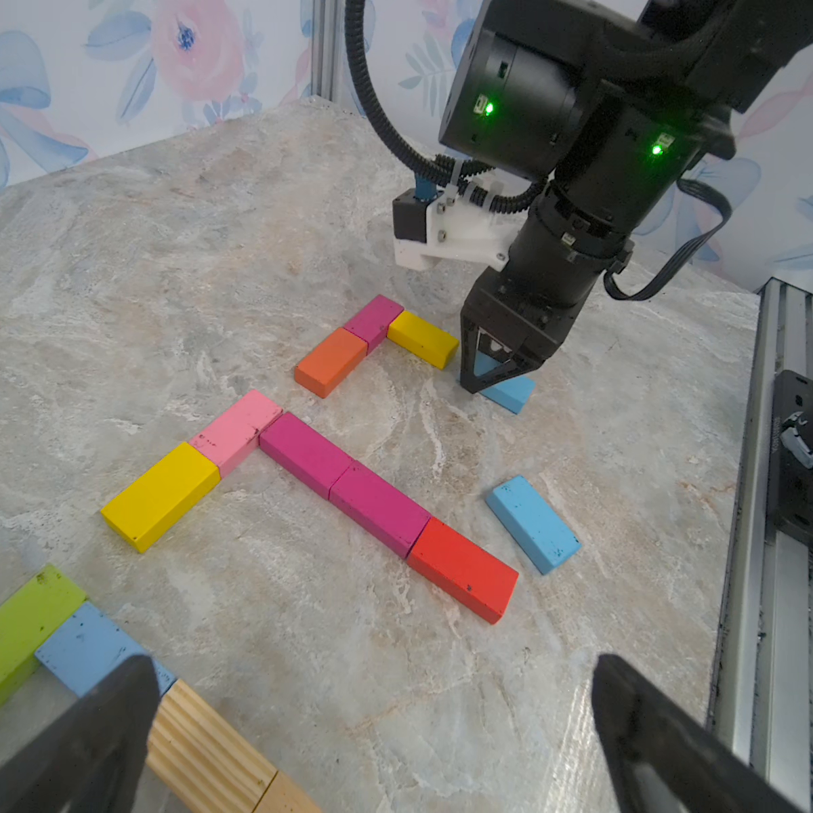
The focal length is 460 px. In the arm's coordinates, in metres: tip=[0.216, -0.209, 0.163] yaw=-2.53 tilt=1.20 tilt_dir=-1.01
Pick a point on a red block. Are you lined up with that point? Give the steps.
Red block: at (465, 570)
Where the gripper would land if lowered straight down: (335, 766)
Offset right in the image: about 0.070 m
Offset up in the image: about 0.085 m
Image right, in the arm's axes = (cos(yaw), sin(yaw)) = (cos(-2.53), sin(-2.53)) = (-0.819, -0.574)
Image up, in the arm's axes = (-sin(yaw), cos(yaw)) = (0.574, -0.819)
Move = offset right * image right + offset up * image up = 0.070 * (-0.819, -0.574) + 0.085 * (0.574, -0.819) = (-0.009, -0.110) m
Goal = tip + move = (0.216, -0.209) + (-0.009, -0.110) = (0.207, -0.319) m
Distance to move = sqrt((-0.009)^2 + (-0.110)^2) = 0.110 m
Lined up (within 0.02 m)? 0.110 >= 0.02, so no
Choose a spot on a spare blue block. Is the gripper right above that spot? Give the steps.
Spare blue block: at (532, 523)
Where the gripper would land if lowered straight down: (335, 766)
Offset right in the image: about 0.118 m
Offset up in the image: about 0.118 m
Image right, in the arm's axes = (cos(yaw), sin(yaw)) = (cos(-2.53), sin(-2.53)) = (-0.819, -0.574)
Image up, in the arm's axes = (-sin(yaw), cos(yaw)) = (0.574, -0.819)
Move = offset right * image right + offset up * image up = 0.118 * (-0.819, -0.574) + 0.118 * (0.574, -0.819) = (-0.029, -0.164) m
Goal = tip + move = (0.216, -0.209) + (-0.029, -0.164) = (0.187, -0.373) m
Distance to move = sqrt((-0.029)^2 + (-0.164)^2) = 0.167 m
Lined up (within 0.02 m)? 0.167 >= 0.02, so no
